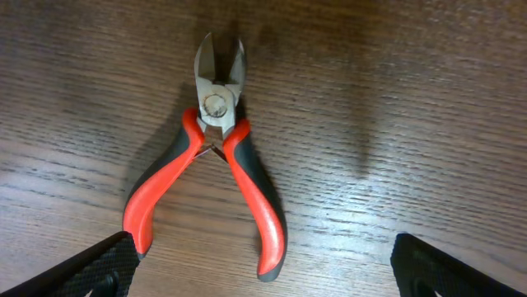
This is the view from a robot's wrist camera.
(1) What's the left-right, up-down, front-back correction to get the jaws on the pliers in centimeters?
Solution: Travel 1.4 centimeters left, 5.0 centimeters up and 1.7 centimeters forward.
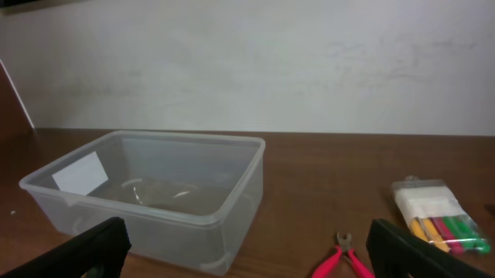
(2) What's the left-right, up-down, front-back correction to get the jaws on the pliers in centimeters?
Solution: Travel 11.7 centimeters right, 17.3 centimeters down and 14.4 centimeters forward.
